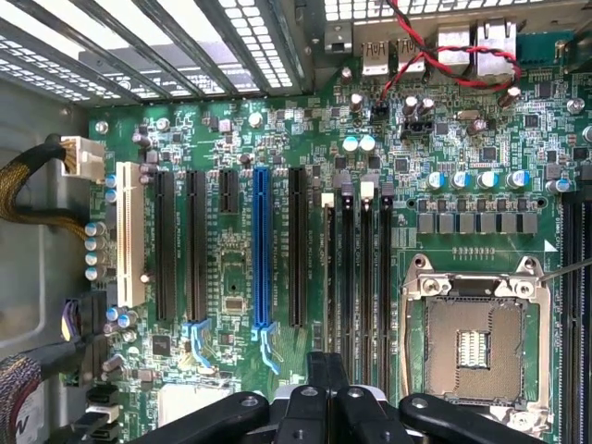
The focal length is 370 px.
i wonder if the empty processor socket @ (476,348) is wider than 9 centimetres

no

Give the depth of the motherboard @ (231,277) relative to the camera. Report lengths in cm. Don't use digits.

twenty-two centimetres

